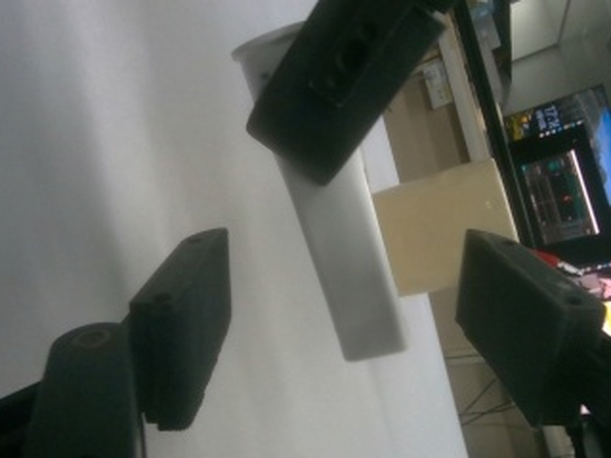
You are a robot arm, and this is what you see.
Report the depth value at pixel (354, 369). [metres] Roughly 0.27 m.
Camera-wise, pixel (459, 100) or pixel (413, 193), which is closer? Pixel (413, 193) is nearer the lens.
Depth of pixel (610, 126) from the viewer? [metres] Depth: 2.79 m.
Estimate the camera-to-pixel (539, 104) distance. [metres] Roughly 3.16 m from the viewpoint.
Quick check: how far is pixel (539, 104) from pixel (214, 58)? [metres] The distance is about 3.58 m.
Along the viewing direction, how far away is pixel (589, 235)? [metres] Somewhere near 1.49 m.
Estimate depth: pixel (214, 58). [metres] Around 0.21 m.
